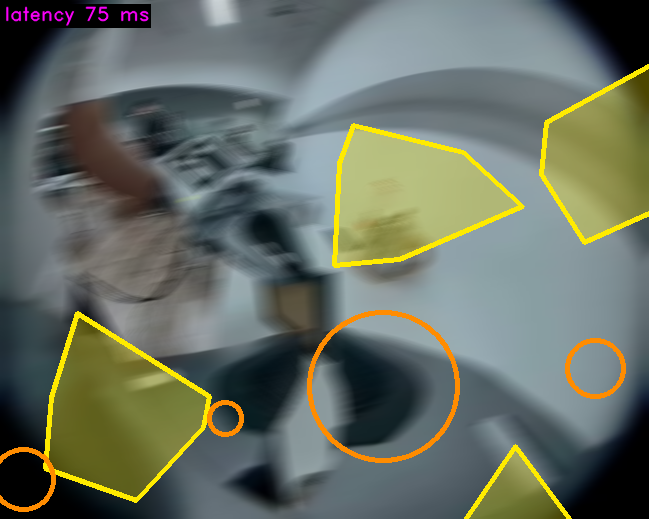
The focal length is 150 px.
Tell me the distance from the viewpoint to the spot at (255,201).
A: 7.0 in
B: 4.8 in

A: 7.0 in

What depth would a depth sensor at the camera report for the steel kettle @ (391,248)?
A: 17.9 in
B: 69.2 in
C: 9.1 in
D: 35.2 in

A: 17.9 in

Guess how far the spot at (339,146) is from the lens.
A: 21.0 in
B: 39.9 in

B: 39.9 in

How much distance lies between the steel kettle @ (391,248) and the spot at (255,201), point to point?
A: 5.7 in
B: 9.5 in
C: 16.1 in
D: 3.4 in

C: 16.1 in

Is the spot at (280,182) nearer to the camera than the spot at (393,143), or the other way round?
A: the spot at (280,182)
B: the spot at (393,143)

B: the spot at (393,143)

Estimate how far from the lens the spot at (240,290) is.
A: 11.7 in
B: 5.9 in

A: 11.7 in

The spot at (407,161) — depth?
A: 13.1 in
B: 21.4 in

B: 21.4 in

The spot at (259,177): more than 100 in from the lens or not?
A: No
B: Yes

A: No

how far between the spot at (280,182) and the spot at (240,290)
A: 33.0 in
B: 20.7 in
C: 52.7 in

C: 52.7 in

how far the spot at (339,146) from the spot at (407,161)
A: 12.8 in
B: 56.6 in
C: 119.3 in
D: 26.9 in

D: 26.9 in

